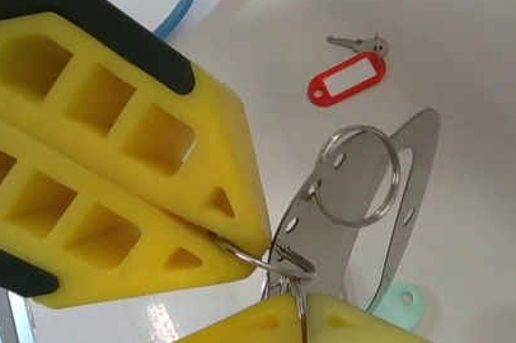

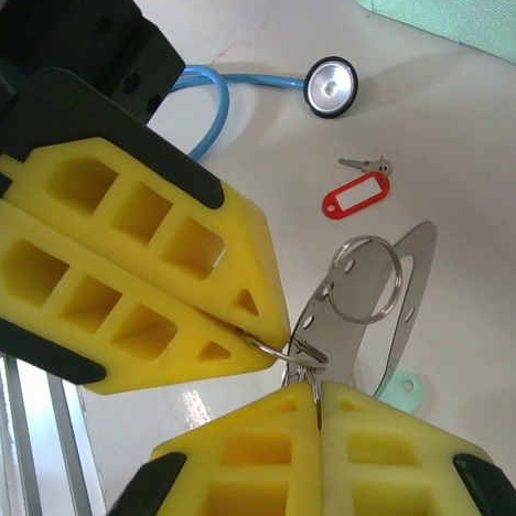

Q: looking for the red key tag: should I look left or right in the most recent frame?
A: right
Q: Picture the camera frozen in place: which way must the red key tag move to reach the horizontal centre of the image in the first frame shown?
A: left
